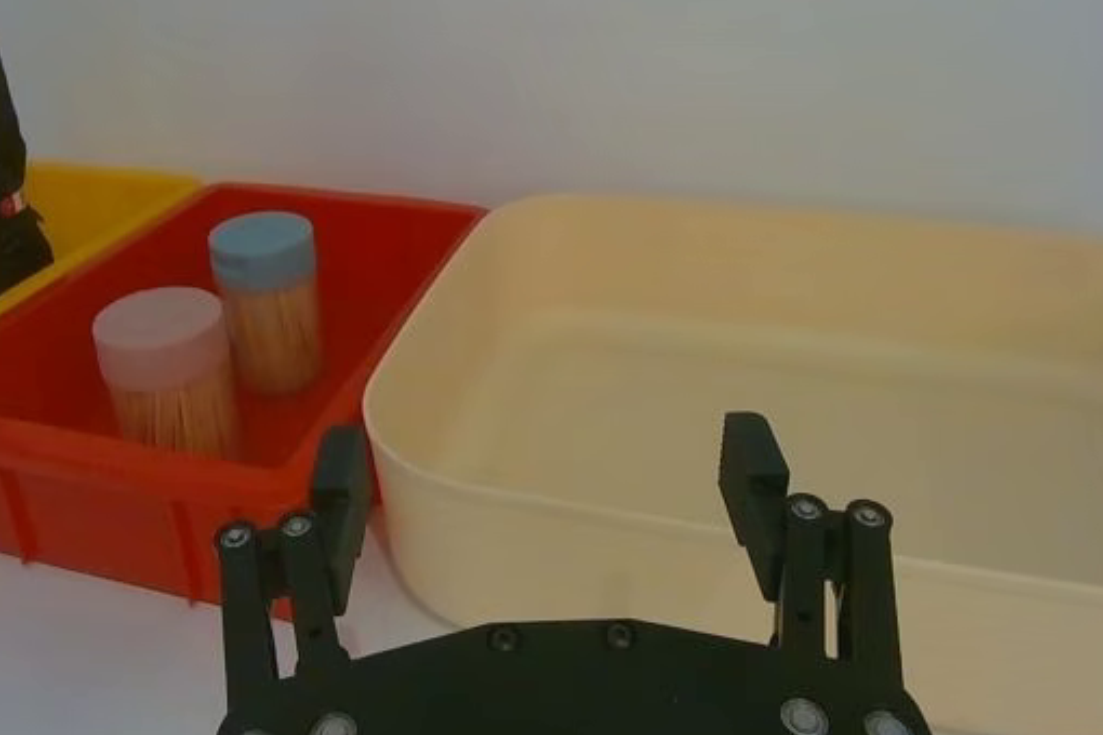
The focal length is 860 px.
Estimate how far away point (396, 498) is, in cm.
27.7
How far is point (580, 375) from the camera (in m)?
0.46
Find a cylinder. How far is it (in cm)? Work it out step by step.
Position in the image: (260, 251)
Opposite edges: (260, 212), (272, 394)
Size in pixels = √((272 - 260)² + (394 - 212)²) = 182 px
Physical size ≈ 9.1 cm
Distance from the camera = focal length · physical size / size in pixels = 860 · 9.1 / 182 = 43.0 cm
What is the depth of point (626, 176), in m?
0.53
